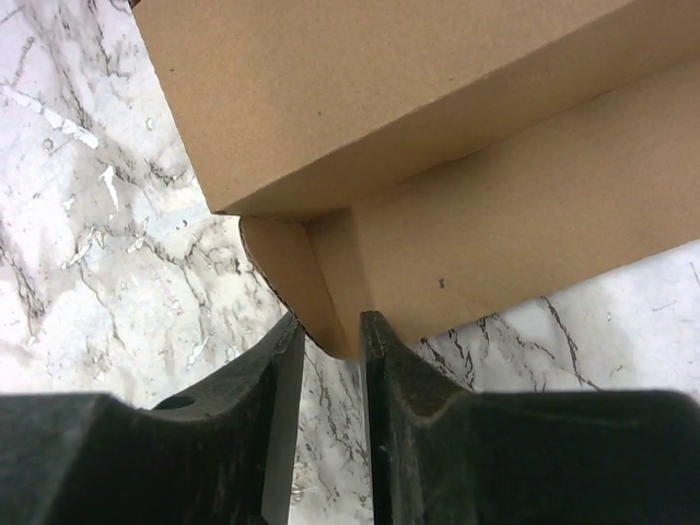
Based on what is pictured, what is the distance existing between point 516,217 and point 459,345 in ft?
0.166

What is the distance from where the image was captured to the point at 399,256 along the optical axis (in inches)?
6.33

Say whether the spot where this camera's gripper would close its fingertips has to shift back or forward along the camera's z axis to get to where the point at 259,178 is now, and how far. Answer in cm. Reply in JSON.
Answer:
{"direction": "back", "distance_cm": 4.1}

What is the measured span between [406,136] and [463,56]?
0.024 m

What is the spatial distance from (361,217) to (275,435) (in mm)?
93

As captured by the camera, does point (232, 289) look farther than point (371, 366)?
Yes

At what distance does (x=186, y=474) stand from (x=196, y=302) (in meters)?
0.146

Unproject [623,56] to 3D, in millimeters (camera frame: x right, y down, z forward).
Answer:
(72, -55, 113)

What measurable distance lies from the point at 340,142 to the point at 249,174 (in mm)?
25

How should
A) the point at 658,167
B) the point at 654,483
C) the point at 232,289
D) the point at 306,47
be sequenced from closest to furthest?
the point at 654,483, the point at 306,47, the point at 658,167, the point at 232,289

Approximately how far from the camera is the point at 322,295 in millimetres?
163

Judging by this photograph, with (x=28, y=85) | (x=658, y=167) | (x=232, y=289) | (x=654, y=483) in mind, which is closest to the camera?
(x=654, y=483)

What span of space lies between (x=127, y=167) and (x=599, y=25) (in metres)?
0.185

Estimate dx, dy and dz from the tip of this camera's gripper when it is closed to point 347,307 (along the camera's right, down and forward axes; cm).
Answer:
(0.5, -0.1, 1.9)

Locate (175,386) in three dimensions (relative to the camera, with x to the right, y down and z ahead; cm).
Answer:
(-7.9, 5.5, 19.3)

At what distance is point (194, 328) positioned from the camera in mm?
188

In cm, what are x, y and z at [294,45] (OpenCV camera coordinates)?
(-1.4, -5.3, 10.3)

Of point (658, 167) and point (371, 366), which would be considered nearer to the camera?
point (371, 366)

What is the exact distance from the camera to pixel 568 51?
97 millimetres

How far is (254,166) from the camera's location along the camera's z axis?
10.8cm

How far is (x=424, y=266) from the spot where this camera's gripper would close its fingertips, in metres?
0.039

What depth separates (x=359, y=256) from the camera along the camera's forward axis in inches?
6.47

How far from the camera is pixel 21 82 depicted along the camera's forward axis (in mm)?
206

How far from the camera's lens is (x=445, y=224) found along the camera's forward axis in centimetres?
15.6

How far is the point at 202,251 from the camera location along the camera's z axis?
185 mm

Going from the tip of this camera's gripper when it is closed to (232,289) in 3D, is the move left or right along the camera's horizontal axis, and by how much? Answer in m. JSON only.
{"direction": "left", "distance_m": 0.044}

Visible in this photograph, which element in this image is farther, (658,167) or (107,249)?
(107,249)
